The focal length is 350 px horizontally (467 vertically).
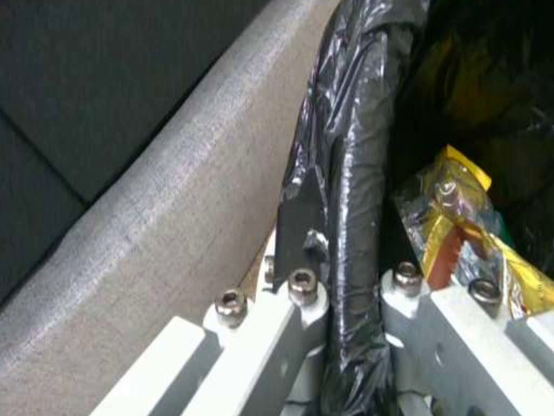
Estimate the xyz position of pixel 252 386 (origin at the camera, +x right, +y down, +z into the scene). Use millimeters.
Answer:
(-5, 27, 71)

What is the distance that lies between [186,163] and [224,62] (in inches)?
3.24

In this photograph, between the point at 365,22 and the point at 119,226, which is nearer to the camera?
the point at 365,22

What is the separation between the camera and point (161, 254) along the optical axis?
11.86 inches

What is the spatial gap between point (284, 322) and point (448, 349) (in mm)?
39

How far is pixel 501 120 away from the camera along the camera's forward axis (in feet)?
0.696

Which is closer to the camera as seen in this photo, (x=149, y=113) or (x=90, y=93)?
(x=90, y=93)

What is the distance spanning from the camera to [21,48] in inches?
7.96

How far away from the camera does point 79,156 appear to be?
0.830ft

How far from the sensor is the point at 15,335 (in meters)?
0.251

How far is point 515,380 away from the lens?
0.214 feet

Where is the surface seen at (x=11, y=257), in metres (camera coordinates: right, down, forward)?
(-0.184, 0.026, 0.241)

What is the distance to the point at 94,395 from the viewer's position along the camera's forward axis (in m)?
0.330

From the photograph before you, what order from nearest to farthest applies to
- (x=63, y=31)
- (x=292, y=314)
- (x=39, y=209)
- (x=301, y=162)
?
(x=292, y=314) → (x=301, y=162) → (x=63, y=31) → (x=39, y=209)

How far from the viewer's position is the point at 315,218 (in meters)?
0.117

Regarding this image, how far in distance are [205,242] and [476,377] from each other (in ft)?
0.956

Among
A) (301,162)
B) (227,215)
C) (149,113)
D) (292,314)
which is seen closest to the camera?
(292,314)

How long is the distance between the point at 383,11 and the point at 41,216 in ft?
0.825

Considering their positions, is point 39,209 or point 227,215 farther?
point 227,215

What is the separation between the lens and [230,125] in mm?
308

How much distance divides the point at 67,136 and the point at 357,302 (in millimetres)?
229

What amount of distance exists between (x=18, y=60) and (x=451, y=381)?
249 mm

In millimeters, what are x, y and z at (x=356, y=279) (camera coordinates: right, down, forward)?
(23, 15, 99)
